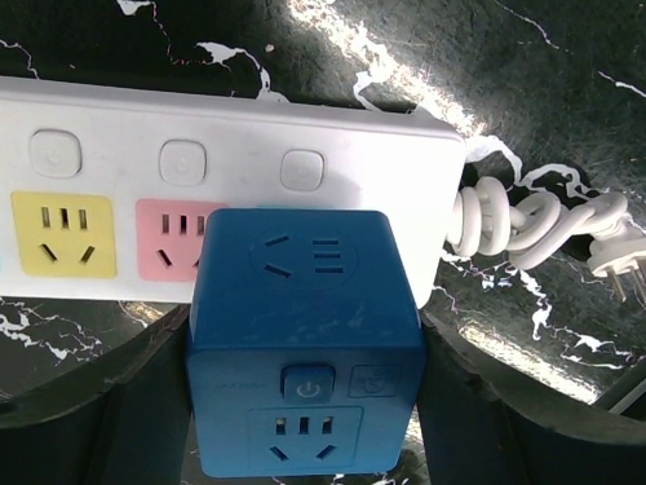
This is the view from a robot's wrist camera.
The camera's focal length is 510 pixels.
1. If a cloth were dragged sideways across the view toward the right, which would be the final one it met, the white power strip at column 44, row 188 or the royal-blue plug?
the royal-blue plug
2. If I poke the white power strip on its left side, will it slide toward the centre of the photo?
yes
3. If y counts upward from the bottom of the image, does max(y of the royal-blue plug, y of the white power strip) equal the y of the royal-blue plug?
no
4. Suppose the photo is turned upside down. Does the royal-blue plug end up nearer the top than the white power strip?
yes
